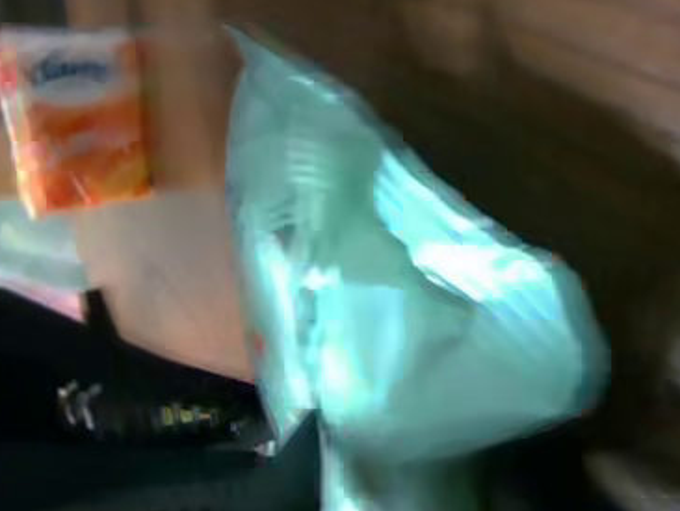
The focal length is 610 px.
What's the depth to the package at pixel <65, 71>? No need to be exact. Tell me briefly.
Around 23 centimeters.

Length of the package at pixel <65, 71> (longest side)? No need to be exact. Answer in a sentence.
It comes to about 7 centimeters.

